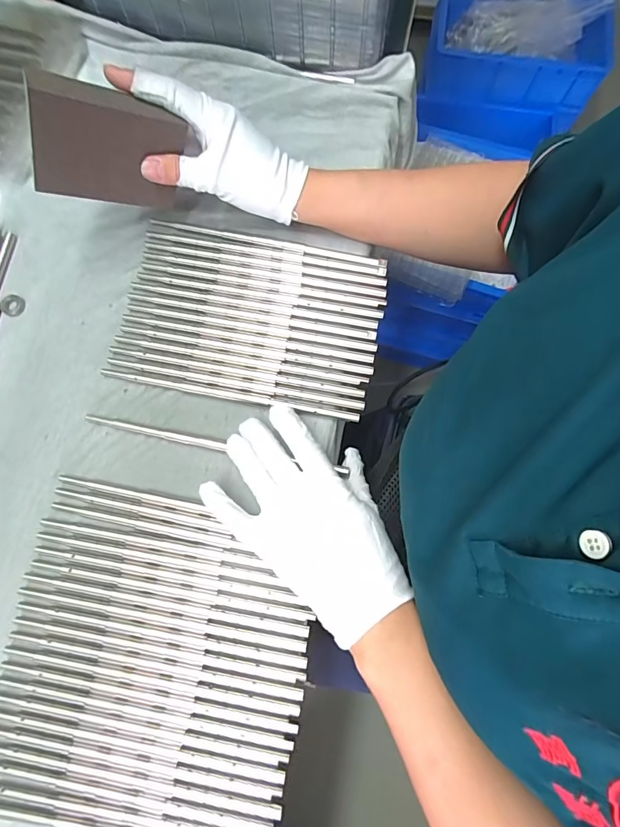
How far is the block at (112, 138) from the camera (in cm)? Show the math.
Edge pixels: (28, 105), (199, 147)
Real size ≈ 12.7 cm
Size in pixels = √((199 − 28)² + (147 − 105)²) = 176 px
Focal length ≈ 420 px
Distance from the camera = focal length × real size ÷ size in pixels = 420 × 12.7 ÷ 176 = 30.3 cm
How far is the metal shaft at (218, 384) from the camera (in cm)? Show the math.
Edge pixels: (106, 376), (365, 396)
Real size ≈ 20.9 cm
Size in pixels = √((365 − 106)² + (396 − 376)²) = 260 px
Distance from the camera = focal length × real size ÷ size in pixels = 420 × 20.9 ÷ 260 = 33.8 cm
